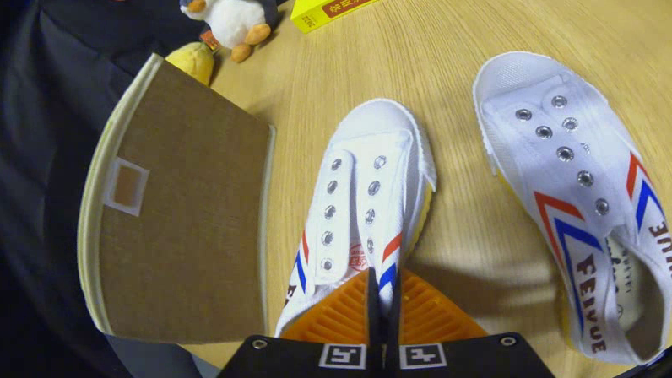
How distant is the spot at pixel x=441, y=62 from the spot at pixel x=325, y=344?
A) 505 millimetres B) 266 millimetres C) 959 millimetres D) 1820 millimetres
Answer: B) 266 millimetres
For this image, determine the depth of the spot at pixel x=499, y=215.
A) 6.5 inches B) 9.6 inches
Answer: A) 6.5 inches
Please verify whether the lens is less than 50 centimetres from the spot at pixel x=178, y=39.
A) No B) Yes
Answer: A) No
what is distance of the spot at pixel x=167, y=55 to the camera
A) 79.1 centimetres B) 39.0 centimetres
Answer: A) 79.1 centimetres
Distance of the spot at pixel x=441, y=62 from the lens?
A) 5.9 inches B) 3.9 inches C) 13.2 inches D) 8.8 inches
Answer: D) 8.8 inches
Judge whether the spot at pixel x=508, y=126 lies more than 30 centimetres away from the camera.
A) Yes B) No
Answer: B) No
